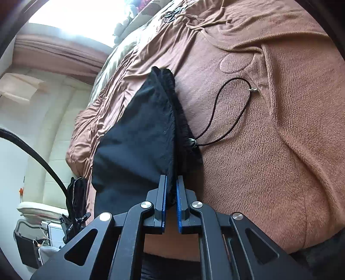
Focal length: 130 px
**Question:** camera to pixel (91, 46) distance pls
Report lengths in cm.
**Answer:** About 119.9 centimeters.

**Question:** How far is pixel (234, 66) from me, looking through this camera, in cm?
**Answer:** About 17.6 centimeters.

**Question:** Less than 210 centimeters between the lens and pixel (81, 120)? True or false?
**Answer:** True.

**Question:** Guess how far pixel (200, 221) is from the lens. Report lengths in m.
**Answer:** About 0.068 meters.

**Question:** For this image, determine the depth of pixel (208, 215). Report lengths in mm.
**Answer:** About 68 millimeters.

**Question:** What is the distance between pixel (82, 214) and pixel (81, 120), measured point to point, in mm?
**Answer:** About 779 millimeters.

